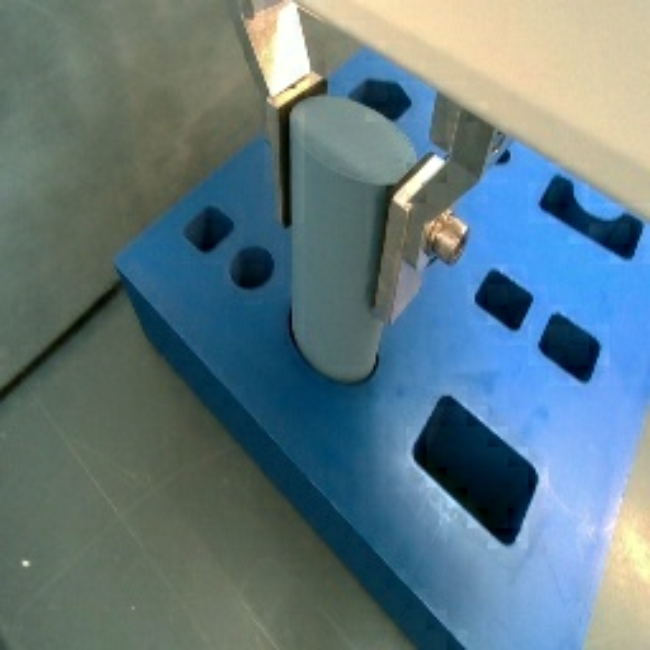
Query: What's the camera's distance to the spot at pixel x=125, y=26?
Result: 25.5 centimeters
Query: Depth reading at the spot at pixel x=524, y=217?
Result: 21.9 centimeters
Query: I wonder if the spot at pixel x=242, y=57 is further away from the camera than the spot at pixel x=351, y=303.
Result: Yep
Query: The spot at pixel x=31, y=476 or the spot at pixel x=549, y=618: which one is farther away from the camera?
Result: The spot at pixel x=31, y=476
Query: I'd like the distance from the camera to the spot at pixel x=557, y=384.
Result: 17.2 centimeters
